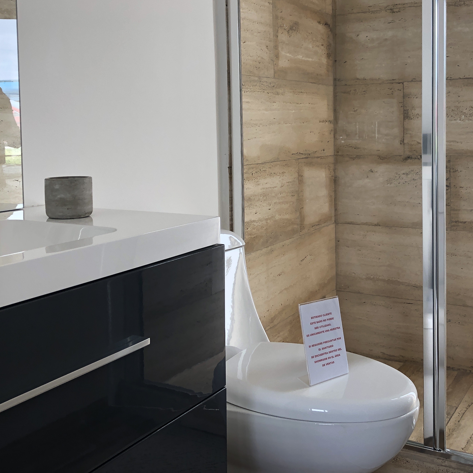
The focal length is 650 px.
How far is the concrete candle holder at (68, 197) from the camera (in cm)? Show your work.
Opposite edges: (44, 197), (92, 197)
Real size ≈ 9.3 cm
Size in pixels = 92 - 44 = 48 px
Distance = focal length × real size / size in pixels = 650 × 9.3 / 48 = 125.9 cm
